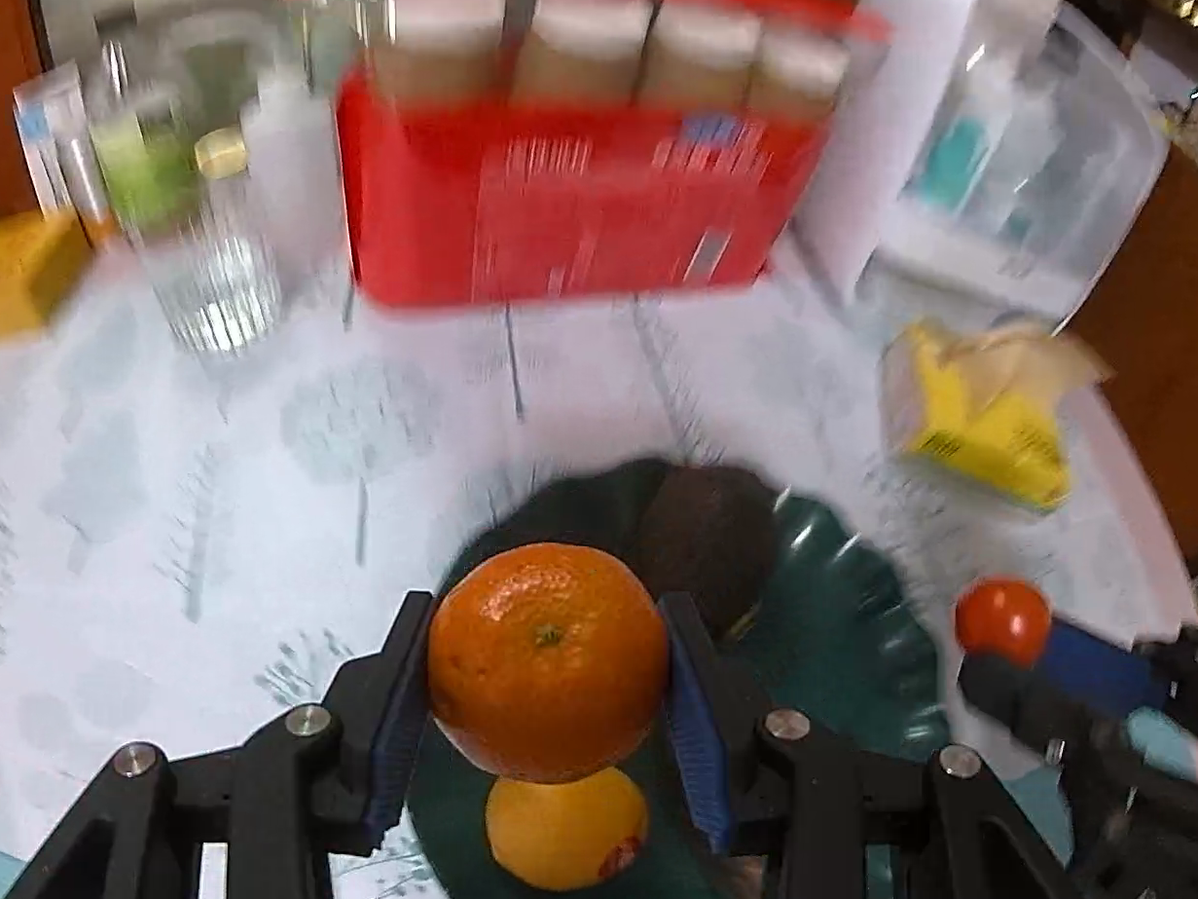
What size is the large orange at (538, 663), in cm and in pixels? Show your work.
Actual span ≈ 4.2 cm
Endpoints: (428, 663), (667, 663)
Span in the image = 667 − 428 = 239 px
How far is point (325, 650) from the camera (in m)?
0.235
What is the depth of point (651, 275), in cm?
36.6
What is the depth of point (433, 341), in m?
0.345
